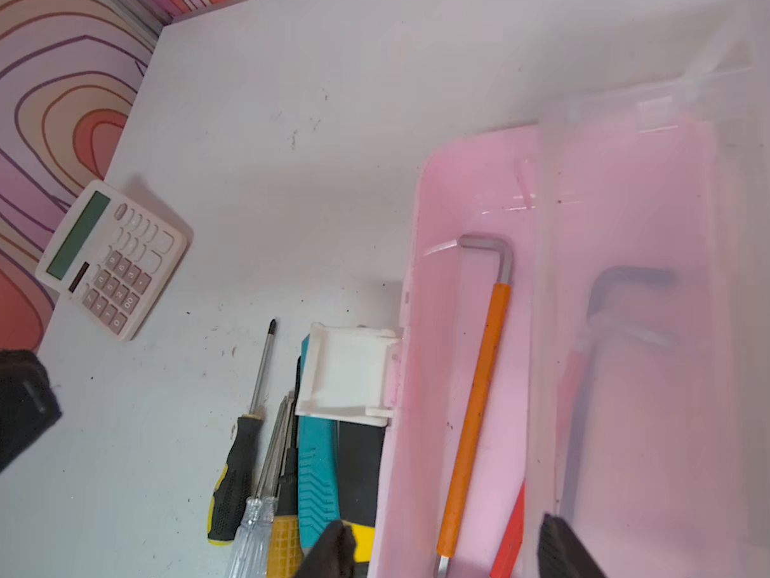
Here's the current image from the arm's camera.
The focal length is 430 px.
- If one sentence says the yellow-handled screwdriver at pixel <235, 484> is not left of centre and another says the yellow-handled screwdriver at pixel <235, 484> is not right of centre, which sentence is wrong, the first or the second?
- the first
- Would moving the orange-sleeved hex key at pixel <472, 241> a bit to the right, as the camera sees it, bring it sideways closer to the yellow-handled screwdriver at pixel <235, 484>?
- no
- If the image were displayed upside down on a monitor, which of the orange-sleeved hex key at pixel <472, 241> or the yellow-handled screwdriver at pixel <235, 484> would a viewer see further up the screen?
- the yellow-handled screwdriver
